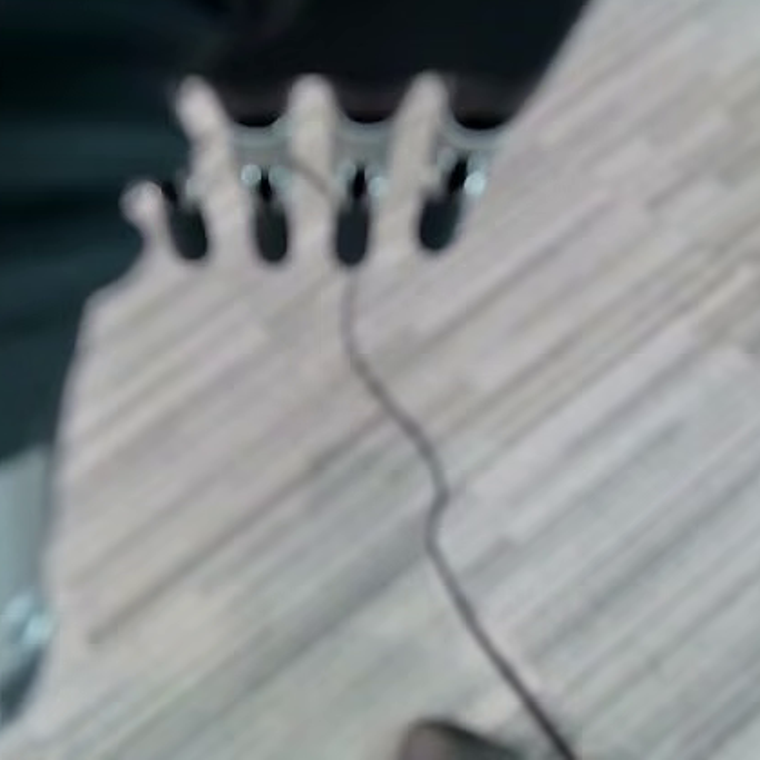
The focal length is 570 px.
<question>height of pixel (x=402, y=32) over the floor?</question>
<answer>57.1 centimeters</answer>
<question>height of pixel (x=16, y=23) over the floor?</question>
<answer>58.0 centimeters</answer>
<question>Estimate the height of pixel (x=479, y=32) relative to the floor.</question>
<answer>56.9 centimeters</answer>
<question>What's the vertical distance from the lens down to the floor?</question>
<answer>62.0 centimeters</answer>
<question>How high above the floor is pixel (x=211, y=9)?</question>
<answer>58.3 centimeters</answer>
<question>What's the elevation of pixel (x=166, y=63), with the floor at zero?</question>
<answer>58.0 centimeters</answer>
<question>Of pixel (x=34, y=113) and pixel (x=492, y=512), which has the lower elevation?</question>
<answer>pixel (x=492, y=512)</answer>
